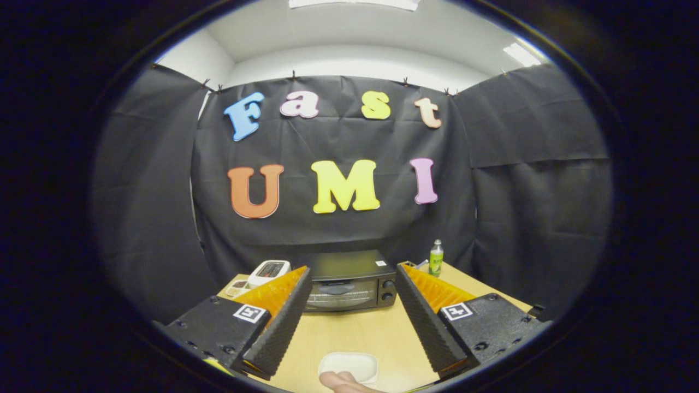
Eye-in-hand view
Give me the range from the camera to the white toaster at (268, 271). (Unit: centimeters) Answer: 53.2
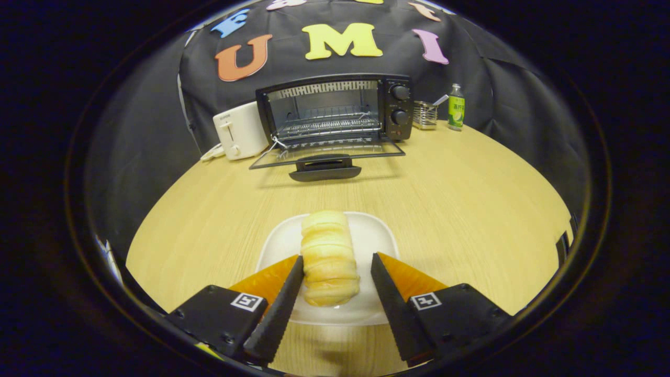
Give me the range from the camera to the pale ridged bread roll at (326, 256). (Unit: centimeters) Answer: 12.5
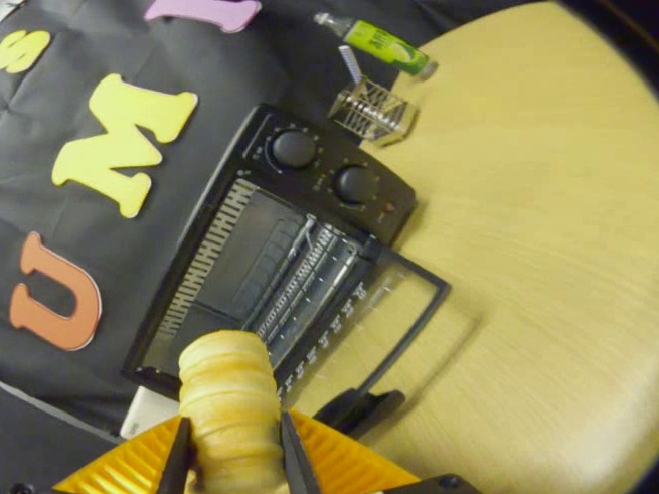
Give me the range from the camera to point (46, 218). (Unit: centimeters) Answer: 56.4
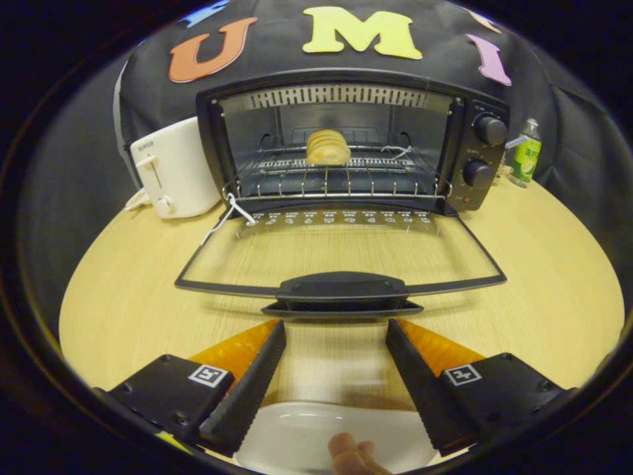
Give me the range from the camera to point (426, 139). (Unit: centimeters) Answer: 21.5
